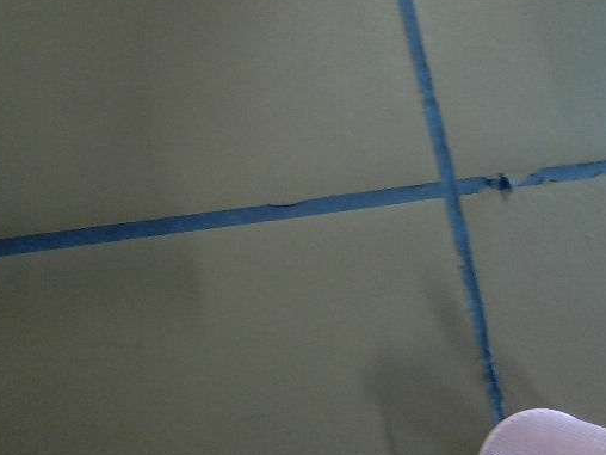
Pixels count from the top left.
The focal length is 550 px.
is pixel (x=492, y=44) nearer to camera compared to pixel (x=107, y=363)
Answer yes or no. No.
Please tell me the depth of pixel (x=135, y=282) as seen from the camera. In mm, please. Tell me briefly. About 319 mm from the camera.
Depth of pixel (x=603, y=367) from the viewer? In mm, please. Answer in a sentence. It's roughly 335 mm from the lens.
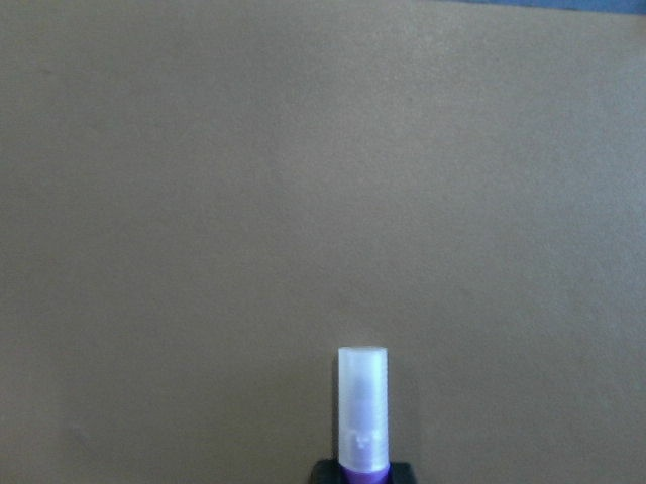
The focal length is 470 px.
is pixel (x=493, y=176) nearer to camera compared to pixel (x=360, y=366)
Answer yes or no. No.
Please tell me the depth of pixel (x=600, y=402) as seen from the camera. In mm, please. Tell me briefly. About 158 mm from the camera.
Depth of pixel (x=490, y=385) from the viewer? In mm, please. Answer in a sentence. It's roughly 158 mm from the lens.
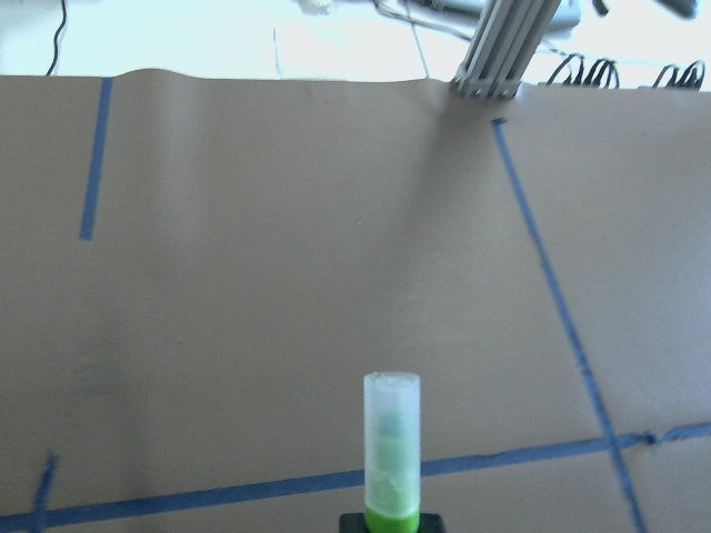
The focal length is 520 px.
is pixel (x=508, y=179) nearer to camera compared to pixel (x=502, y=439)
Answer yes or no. No.
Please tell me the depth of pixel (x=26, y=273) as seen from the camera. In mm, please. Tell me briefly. About 387 mm from the camera.
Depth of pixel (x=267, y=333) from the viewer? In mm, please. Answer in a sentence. It's roughly 392 mm from the lens.
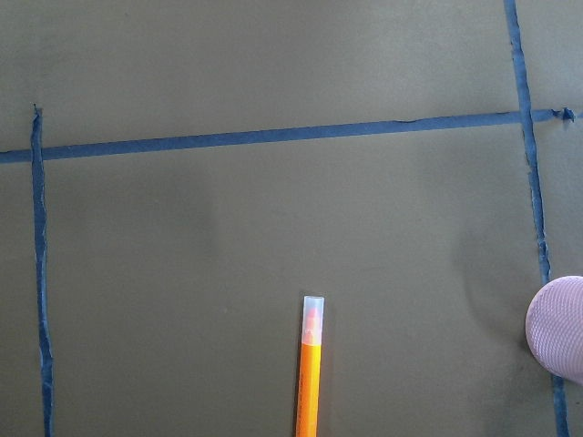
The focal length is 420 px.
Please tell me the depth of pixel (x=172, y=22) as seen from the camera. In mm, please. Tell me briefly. About 350 mm from the camera.
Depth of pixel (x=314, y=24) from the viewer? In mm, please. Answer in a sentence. It's roughly 353 mm from the lens.
